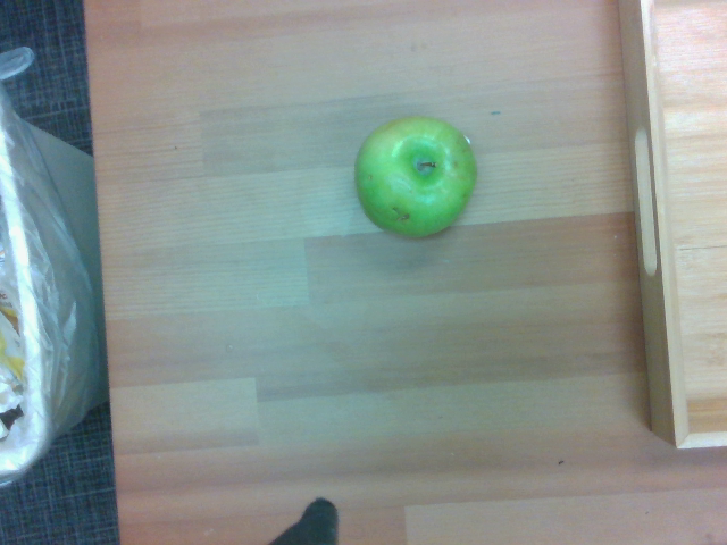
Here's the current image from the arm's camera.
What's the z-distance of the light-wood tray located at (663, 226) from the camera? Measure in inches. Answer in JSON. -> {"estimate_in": 14.7}
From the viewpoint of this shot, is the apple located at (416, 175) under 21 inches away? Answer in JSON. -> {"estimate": true}
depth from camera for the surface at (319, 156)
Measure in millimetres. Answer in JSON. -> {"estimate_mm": 421}
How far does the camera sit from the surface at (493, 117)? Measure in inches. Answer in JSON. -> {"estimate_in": 16.5}
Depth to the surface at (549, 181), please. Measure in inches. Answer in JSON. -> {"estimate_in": 16.4}
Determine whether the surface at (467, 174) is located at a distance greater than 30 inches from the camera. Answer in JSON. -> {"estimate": false}
